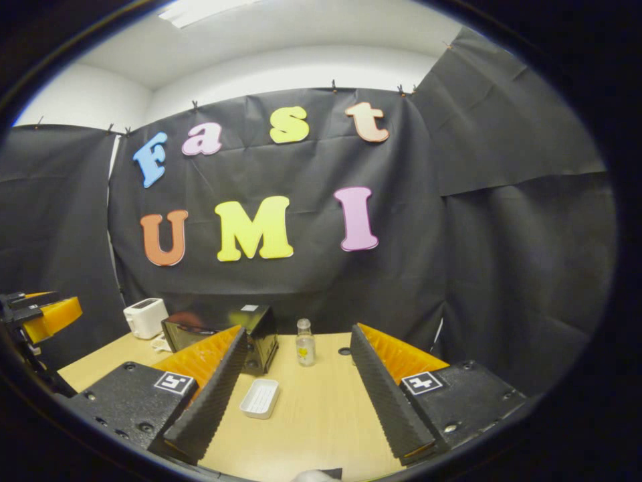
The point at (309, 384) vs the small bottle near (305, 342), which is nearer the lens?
The point at (309, 384).

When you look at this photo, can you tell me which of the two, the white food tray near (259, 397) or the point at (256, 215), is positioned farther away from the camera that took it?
The point at (256, 215).

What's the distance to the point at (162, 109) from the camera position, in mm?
857 millimetres.

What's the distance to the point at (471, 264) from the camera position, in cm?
69.5 centimetres.

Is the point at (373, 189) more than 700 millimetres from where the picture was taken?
Yes.

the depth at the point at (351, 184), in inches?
35.2 inches.

